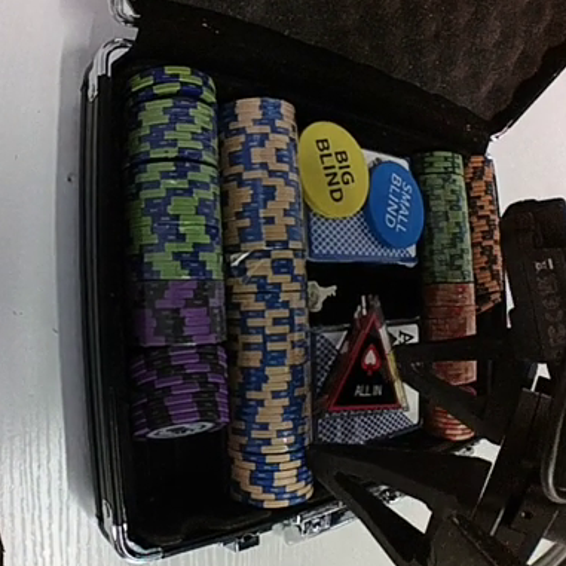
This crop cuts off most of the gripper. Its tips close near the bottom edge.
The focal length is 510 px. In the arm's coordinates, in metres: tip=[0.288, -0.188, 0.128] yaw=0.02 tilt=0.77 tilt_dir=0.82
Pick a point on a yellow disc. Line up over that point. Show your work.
Yellow disc: at (333, 170)
Where the gripper would land: (48, 442)
Offset right in the image ≈ 0.126 m
Offset up in the image ≈ 0.127 m
Image right, in the arm's axes = (cos(yaw), sin(yaw)) = (cos(0.02), sin(0.02)) = (1.000, 0.020)
Image up, in the arm's axes = (-sin(yaw), cos(yaw)) = (-0.020, 1.000)
Move = offset right * image right + offset up * image up = 0.126 * (1.000, 0.020) + 0.127 * (-0.020, 1.000) = (0.123, 0.130) m
New position = tip + move = (0.288, -0.188) + (0.123, 0.130) = (0.411, -0.058) m
Distance to move = sqrt(0.123^2 + 0.130^2) = 0.179 m
Lined up to begin with (within 0.02 m)? 0.179 >= 0.02, so no
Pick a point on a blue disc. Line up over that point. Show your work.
Blue disc: at (392, 210)
Where the gripper would land: (48, 442)
Offset right in the image ≈ 0.170 m
Offset up in the image ≈ 0.113 m
Image right, in the arm's axes = (cos(yaw), sin(yaw)) = (cos(0.02), sin(0.02)) = (1.000, 0.020)
Image up, in the arm's axes = (-sin(yaw), cos(yaw)) = (-0.020, 1.000)
Move = offset right * image right + offset up * image up = 0.170 * (1.000, 0.020) + 0.113 * (-0.020, 1.000) = (0.168, 0.116) m
New position = tip + move = (0.288, -0.188) + (0.168, 0.116) = (0.456, -0.072) m
Distance to move = sqrt(0.168^2 + 0.116^2) = 0.204 m
Lined up to begin with (within 0.02 m)? 0.204 >= 0.02, so no
